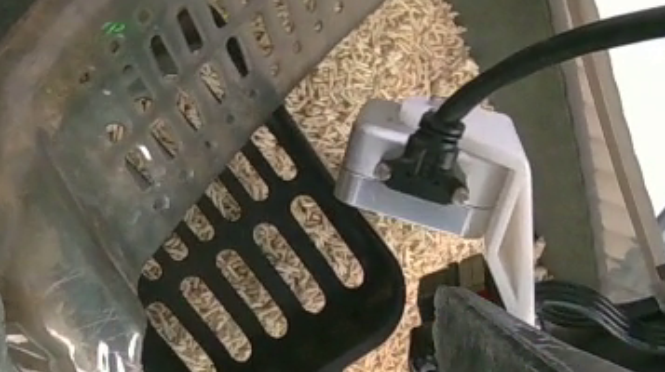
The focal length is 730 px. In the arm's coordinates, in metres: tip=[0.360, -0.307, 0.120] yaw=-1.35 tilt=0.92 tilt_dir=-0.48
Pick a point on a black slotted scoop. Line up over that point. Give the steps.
Black slotted scoop: at (250, 346)
Going straight down, the gripper lands at: (7, 221)
Error right in the picture ~ 0.056 m
Error up in the picture ~ -0.041 m
Picture right, in the arm's axes = (cos(yaw), sin(yaw)) = (cos(-1.35), sin(-1.35)) = (0.219, -0.976)
Picture up, in the arm's axes = (-sin(yaw), cos(yaw)) = (0.976, 0.219)
Move = error right * picture right + error up * picture up = 0.056 * (0.219, -0.976) + (-0.041) * (0.976, 0.219) = (-0.028, -0.064) m
Goal = tip + move = (0.360, -0.307) + (-0.028, -0.064) = (0.332, -0.371) m
Distance to move = sqrt((-0.028)**2 + (-0.064)**2) = 0.070 m
Lined up already (within 0.02 m)? 0.070 >= 0.02, so no
